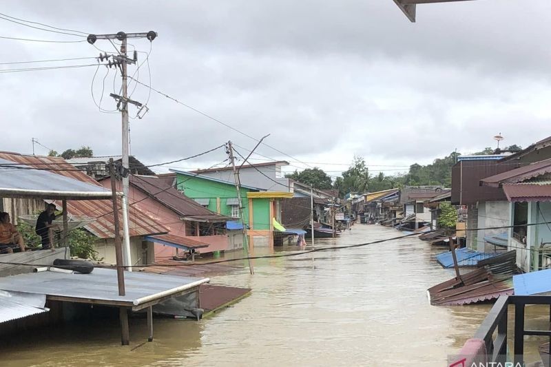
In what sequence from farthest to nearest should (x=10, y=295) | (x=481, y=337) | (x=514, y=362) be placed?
(x=10, y=295) → (x=514, y=362) → (x=481, y=337)

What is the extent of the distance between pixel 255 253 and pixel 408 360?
1086 inches

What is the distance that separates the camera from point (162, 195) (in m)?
32.8

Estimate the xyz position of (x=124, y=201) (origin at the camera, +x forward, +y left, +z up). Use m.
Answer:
(16.92, 4.63, -0.55)

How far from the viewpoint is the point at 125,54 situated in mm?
18578

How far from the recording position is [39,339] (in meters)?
12.5

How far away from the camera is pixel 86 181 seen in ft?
70.0

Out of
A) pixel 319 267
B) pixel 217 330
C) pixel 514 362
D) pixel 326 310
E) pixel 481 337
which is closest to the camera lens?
pixel 481 337

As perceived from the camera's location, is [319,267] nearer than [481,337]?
No

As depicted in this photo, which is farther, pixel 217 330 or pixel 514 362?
pixel 217 330

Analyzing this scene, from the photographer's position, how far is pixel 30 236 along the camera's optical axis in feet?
52.7

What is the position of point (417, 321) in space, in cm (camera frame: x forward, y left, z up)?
(1461, -374, -366)

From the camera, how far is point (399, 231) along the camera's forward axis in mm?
63969

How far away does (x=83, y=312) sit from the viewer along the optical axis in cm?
1500

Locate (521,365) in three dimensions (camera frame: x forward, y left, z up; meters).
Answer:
(3.88, -1.72, -1.28)

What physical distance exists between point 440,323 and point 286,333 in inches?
160

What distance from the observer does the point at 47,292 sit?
1118 centimetres

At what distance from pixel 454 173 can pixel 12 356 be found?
2130 centimetres

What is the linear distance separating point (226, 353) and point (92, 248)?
9486mm

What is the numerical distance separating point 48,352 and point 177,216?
2036 centimetres

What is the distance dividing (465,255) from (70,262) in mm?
17824

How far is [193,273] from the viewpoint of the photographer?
74.9 feet

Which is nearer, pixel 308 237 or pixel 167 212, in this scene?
pixel 167 212
